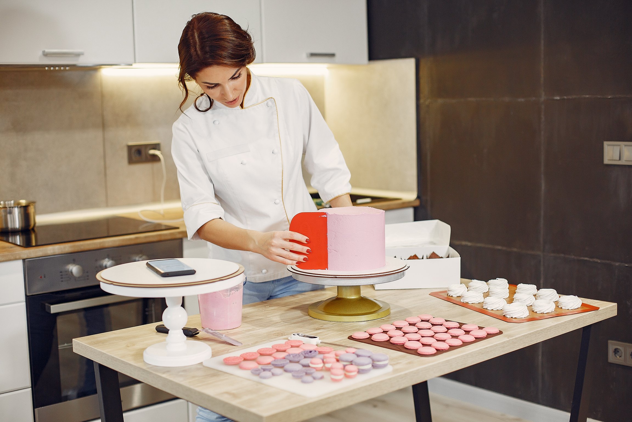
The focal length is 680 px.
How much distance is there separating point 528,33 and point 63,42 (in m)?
1.72

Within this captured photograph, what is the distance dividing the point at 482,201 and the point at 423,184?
0.35 meters

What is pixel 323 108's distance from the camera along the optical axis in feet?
11.5

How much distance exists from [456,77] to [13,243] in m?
1.84

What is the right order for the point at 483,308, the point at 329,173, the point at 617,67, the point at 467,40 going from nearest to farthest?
1. the point at 483,308
2. the point at 329,173
3. the point at 617,67
4. the point at 467,40

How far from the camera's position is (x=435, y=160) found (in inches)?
118

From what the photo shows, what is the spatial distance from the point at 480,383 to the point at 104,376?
6.33 ft

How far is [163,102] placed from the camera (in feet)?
9.77

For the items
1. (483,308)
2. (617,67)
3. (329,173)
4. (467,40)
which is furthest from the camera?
(467,40)

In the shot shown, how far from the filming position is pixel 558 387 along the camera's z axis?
2629 mm

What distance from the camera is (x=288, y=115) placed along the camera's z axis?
6.29 ft

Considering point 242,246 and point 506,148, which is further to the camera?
point 506,148

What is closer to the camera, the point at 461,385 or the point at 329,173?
the point at 329,173

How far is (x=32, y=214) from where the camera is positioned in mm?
2482

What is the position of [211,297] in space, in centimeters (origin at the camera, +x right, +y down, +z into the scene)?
(-22, 19, 146)

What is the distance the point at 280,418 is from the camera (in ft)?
3.40

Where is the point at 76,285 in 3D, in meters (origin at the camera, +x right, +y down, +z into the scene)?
(-0.80, 0.25, 2.27)

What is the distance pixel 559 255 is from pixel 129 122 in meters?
1.84

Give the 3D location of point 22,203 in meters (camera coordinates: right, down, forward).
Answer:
(-1.08, -0.03, 2.49)

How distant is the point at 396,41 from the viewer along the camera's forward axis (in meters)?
3.11

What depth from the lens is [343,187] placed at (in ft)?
6.33

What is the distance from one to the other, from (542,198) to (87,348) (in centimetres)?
183

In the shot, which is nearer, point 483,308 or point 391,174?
point 483,308
